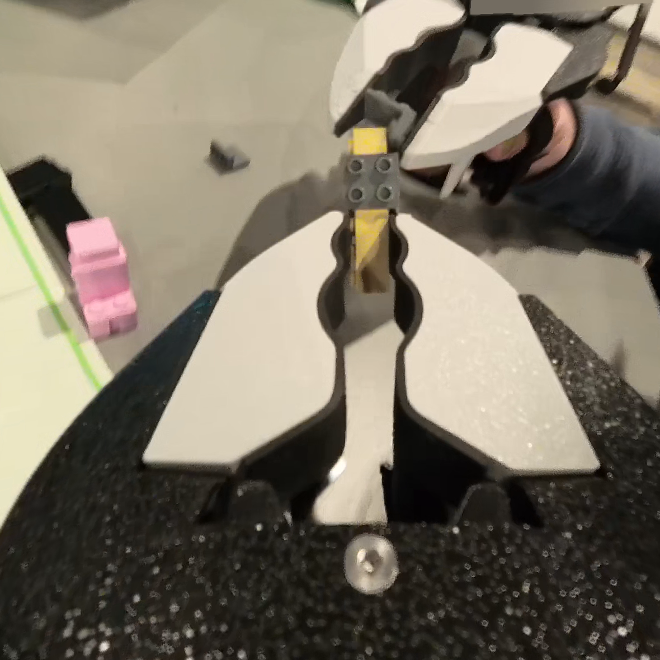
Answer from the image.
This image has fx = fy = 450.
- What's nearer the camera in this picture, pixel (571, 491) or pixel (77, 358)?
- Of pixel (571, 491) and pixel (77, 358), the camera is closer to pixel (571, 491).
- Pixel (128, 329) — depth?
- Looking through the camera, pixel (128, 329) is about 184 millimeters away.
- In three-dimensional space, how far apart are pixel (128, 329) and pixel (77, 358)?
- Straight-line distance, pixel (128, 329) to pixel (77, 358): 19 millimeters.
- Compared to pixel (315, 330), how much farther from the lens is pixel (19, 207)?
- Pixel (19, 207) is farther from the camera than pixel (315, 330) by 98 millimeters.
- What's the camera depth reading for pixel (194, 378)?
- Looking through the camera, pixel (194, 378) is about 80 millimeters away.
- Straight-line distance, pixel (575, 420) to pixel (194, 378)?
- Measured point to point, pixel (575, 420) and pixel (194, 378) are 62 millimeters apart.
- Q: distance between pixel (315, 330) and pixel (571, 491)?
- From pixel (315, 330) to pixel (571, 491) it is 48 millimeters.
